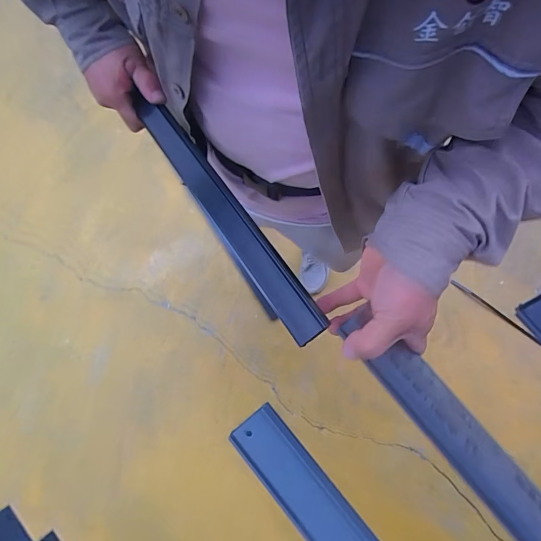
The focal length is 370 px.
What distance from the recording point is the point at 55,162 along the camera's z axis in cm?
155.5

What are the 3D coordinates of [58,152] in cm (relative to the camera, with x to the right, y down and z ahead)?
(-89.4, -49.6, 155.9)

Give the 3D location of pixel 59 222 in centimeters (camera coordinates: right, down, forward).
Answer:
(-86.6, -19.9, 152.3)

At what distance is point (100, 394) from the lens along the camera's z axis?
140.3 centimetres

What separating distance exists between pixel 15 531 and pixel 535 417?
1599 millimetres

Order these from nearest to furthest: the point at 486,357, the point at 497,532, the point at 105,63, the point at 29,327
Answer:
the point at 105,63 < the point at 497,532 < the point at 486,357 < the point at 29,327

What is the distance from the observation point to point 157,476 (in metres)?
1.35

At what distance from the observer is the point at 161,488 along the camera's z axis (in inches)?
52.50

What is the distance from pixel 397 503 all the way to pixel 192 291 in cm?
109.6

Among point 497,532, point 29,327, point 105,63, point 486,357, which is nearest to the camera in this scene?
point 105,63

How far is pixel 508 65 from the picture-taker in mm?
230

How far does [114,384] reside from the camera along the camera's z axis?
142.0 centimetres

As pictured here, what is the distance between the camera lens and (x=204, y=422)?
140.9cm

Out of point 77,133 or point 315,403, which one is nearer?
point 315,403

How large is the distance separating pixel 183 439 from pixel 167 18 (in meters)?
1.41

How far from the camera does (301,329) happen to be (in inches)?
13.19

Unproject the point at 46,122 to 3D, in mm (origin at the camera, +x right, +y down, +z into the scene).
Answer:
(-987, -651, 1630)

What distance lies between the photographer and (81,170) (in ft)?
5.11

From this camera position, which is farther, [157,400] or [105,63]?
[157,400]

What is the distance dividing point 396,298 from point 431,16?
18.9cm

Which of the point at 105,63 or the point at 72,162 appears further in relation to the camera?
the point at 72,162

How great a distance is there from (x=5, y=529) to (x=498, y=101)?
50.7 centimetres

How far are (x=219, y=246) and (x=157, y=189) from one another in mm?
346
